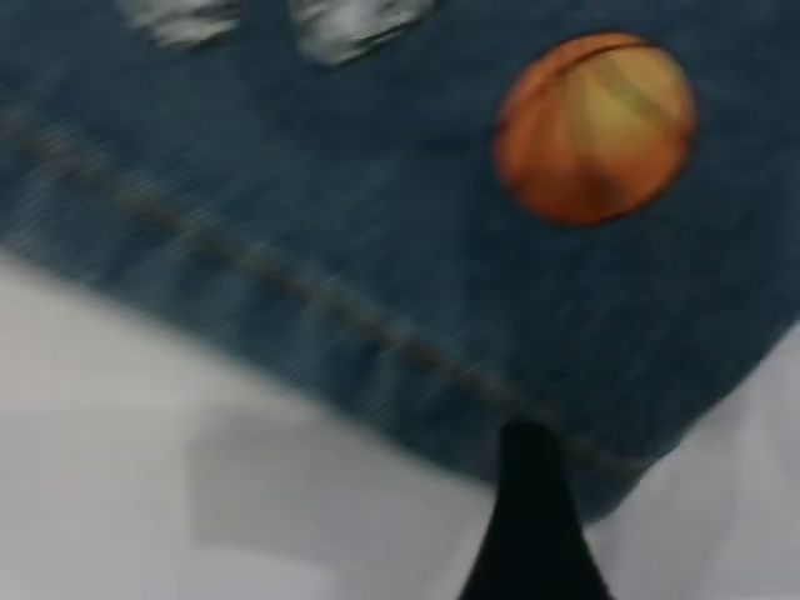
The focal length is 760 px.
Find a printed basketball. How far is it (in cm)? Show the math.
Position in the image: (595, 124)
Opposite edges: (513, 189), (680, 68)
Apparent size = √((680 - 513)² + (189 - 68)²) = 206 px
Real size ≈ 3.0 cm
Distance from the camera = focal length × real size / apparent size = 760 × 3.0 / 206 = 11.1 cm
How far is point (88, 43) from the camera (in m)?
0.113
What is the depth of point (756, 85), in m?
0.117
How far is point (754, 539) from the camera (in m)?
0.151
